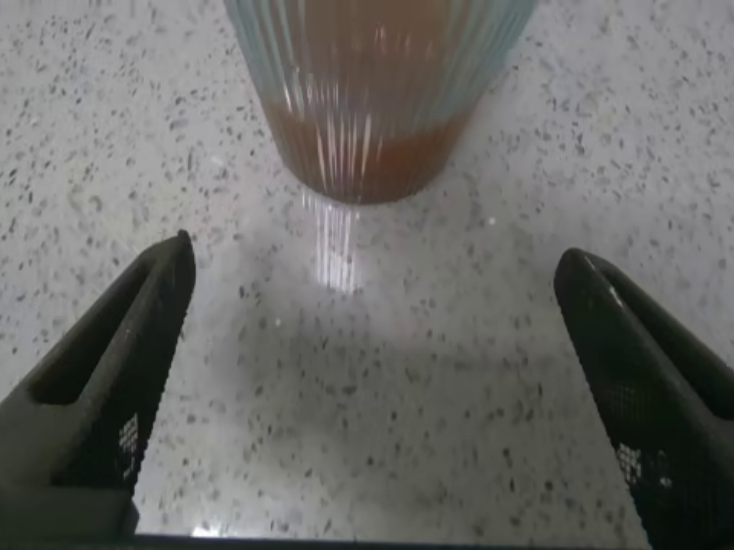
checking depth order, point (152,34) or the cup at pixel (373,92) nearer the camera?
The cup at pixel (373,92)
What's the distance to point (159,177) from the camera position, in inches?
7.4 inches
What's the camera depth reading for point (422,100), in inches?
4.8 inches
